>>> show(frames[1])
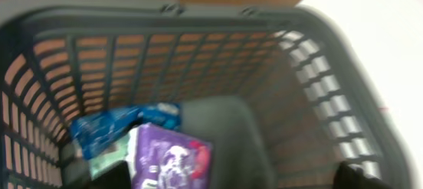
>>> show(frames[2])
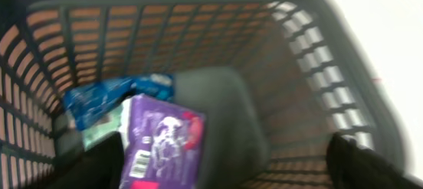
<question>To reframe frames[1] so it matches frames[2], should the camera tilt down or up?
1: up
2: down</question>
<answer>2</answer>
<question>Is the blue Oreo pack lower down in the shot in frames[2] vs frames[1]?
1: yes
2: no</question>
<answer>2</answer>
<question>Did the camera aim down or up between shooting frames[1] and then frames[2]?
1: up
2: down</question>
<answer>2</answer>
